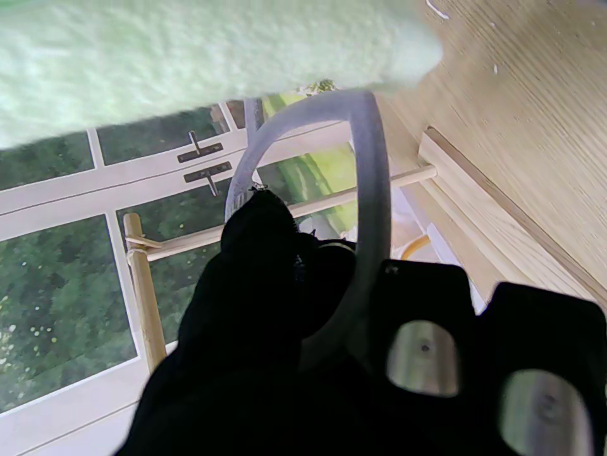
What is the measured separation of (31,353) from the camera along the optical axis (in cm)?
41.6

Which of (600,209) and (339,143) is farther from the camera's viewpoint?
(339,143)

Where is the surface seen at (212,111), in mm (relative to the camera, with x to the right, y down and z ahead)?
(-164, -209, 620)

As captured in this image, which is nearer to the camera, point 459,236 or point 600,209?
point 600,209

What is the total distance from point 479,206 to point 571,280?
0.345ft

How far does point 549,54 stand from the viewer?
24.4 centimetres

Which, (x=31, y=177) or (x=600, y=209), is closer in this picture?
(x=600, y=209)

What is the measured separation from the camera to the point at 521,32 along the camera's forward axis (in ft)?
0.83

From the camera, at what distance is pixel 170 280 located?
46.8cm

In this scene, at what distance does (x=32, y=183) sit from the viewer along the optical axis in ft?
1.71

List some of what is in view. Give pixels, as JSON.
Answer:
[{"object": "towel", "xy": [141, 70]}]

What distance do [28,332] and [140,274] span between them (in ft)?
0.77

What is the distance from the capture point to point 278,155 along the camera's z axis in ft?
1.99

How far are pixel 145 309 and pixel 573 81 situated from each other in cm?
37.7

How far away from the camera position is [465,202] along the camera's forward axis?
1.242 ft

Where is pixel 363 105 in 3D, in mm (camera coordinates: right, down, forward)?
(22, -44, 125)

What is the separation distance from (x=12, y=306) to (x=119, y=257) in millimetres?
138

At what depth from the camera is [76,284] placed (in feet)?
1.51
